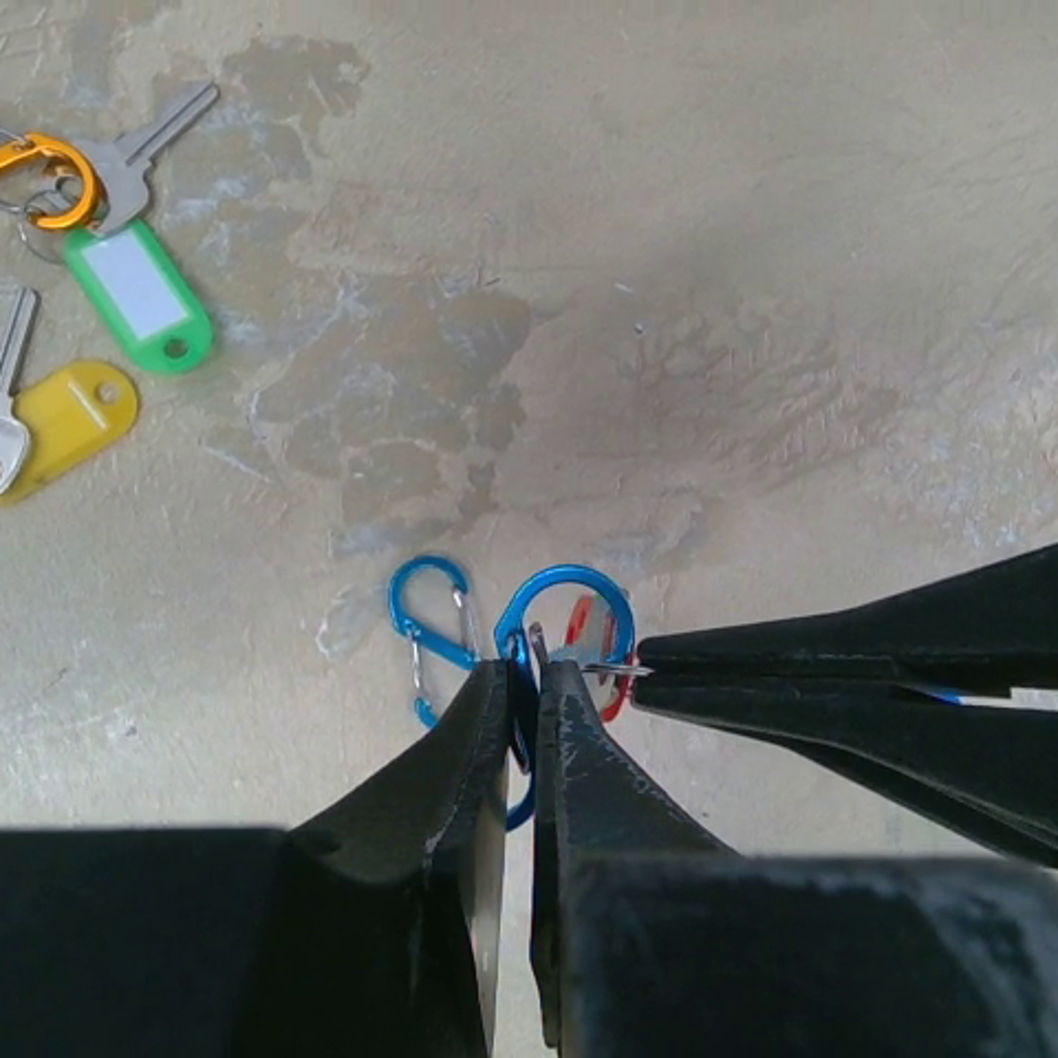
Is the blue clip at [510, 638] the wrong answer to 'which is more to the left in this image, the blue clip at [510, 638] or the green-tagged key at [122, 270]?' yes
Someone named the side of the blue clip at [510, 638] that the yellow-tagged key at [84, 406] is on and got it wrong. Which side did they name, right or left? right
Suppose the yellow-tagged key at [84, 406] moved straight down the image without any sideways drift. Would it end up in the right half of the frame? no
